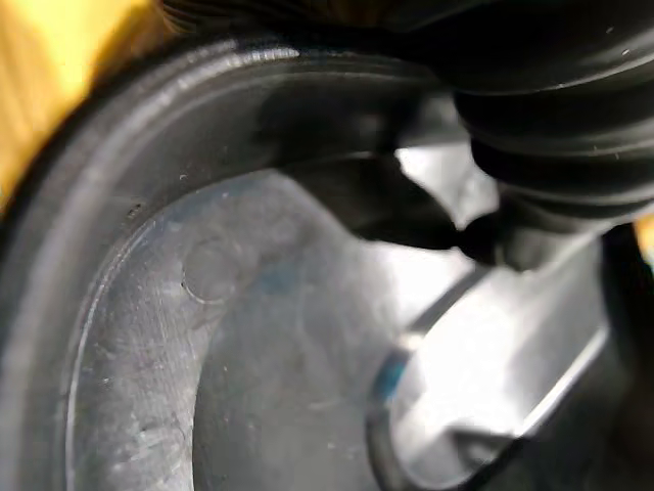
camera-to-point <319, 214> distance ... 9.4cm.
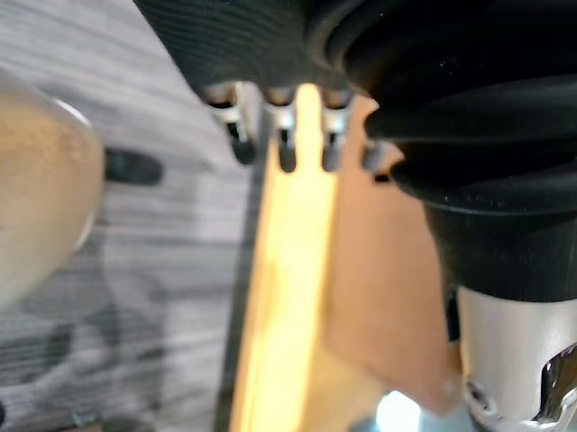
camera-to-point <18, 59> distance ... 41.4cm.
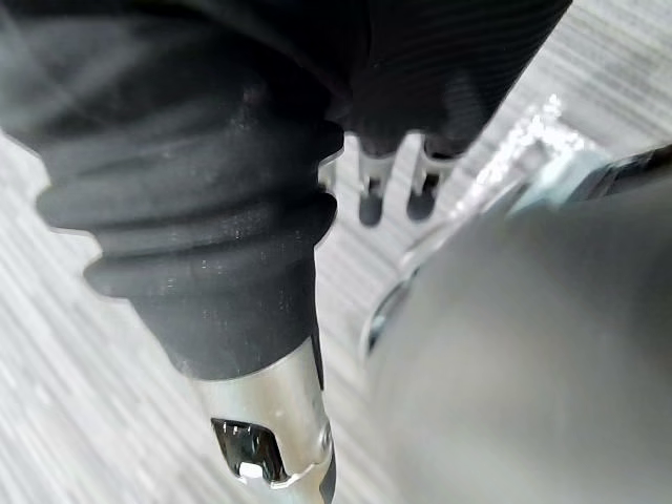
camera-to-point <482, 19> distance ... 6.4cm.
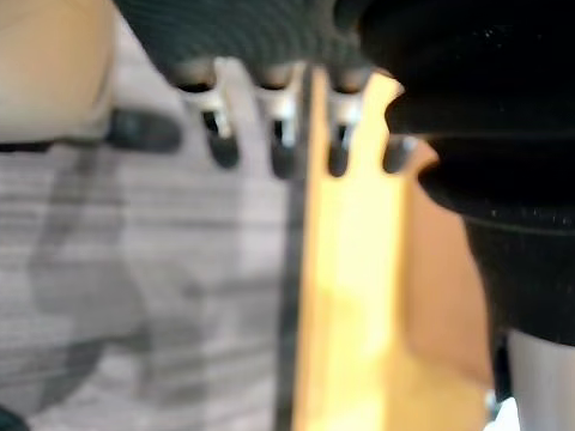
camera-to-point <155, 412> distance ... 58.3cm.
